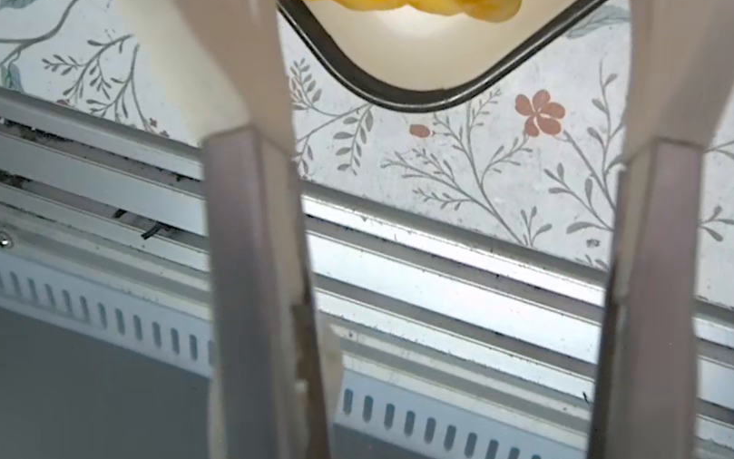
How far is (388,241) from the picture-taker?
0.911 feet

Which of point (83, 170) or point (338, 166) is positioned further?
point (83, 170)

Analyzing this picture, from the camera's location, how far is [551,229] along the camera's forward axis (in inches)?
9.50

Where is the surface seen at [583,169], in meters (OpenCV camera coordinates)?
(0.084, -0.022, 0.223)

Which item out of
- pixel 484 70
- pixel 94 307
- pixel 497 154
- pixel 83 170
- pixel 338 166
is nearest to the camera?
pixel 484 70

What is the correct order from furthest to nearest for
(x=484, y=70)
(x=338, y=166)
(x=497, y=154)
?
(x=338, y=166) → (x=497, y=154) → (x=484, y=70)

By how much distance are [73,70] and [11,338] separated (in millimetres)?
190

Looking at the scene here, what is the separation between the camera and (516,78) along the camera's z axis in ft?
0.705

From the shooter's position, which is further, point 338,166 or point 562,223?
point 338,166

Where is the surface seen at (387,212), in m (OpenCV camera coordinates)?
(0.011, -0.008, 0.268)

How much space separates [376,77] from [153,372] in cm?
23.5

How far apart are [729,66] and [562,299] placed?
212 millimetres

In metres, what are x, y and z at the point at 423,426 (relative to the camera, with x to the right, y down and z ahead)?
(0.031, 0.091, 0.323)

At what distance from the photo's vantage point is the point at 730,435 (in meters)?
0.260

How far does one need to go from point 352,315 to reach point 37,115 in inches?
6.83

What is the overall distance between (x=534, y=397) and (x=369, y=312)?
8.5cm

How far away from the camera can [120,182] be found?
1.032ft

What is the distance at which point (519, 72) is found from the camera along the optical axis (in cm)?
21.3

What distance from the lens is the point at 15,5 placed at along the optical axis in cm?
28.4

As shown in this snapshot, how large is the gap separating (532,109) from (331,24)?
0.079m

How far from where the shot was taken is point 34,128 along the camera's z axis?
32.9 centimetres

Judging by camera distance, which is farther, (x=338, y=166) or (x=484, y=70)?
(x=338, y=166)

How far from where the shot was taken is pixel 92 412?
1.384 ft
